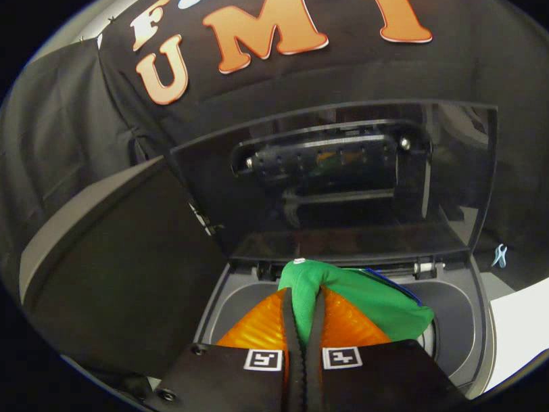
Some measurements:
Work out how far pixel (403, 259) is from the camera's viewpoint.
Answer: 24.9 centimeters
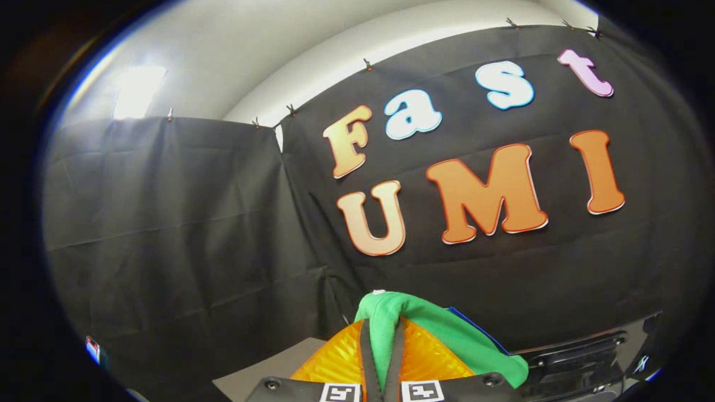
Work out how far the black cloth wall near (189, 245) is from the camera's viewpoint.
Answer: 81.4 centimeters
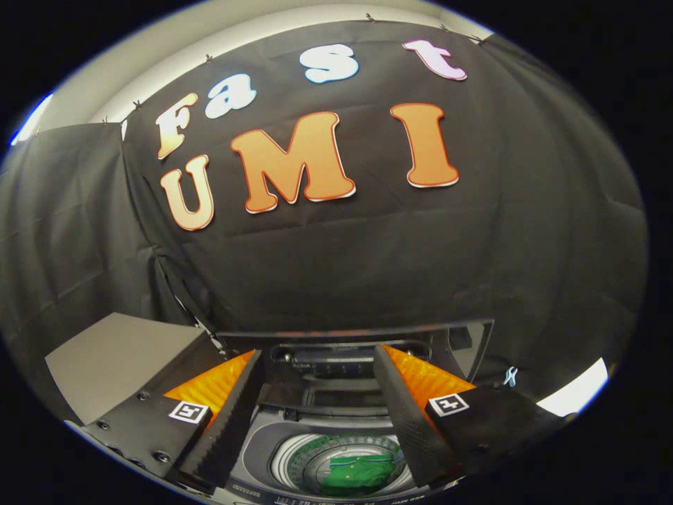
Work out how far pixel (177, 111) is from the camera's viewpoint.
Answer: 68.5 centimeters
